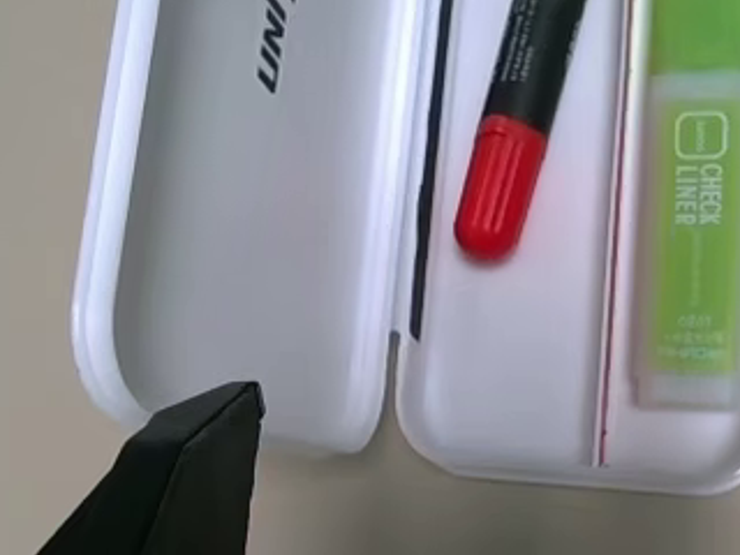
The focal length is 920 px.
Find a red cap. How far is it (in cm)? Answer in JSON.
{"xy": [507, 149], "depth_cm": 21.8}
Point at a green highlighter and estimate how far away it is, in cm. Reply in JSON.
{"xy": [701, 160], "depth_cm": 20.9}
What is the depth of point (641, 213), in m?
0.214
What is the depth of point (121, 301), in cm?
14.6
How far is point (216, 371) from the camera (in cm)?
17.0
